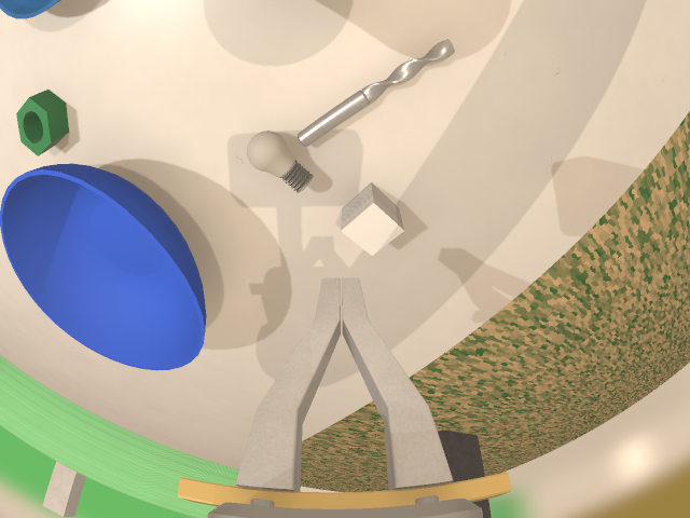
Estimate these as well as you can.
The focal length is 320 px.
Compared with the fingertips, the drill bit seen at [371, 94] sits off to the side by 0.7 inches right.
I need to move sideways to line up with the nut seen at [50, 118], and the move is 7.5 inches left.
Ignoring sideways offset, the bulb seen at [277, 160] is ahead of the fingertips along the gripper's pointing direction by 2.7 inches.
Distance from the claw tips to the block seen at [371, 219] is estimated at 2.5 inches.
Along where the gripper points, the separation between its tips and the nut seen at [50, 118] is 3.1 inches.
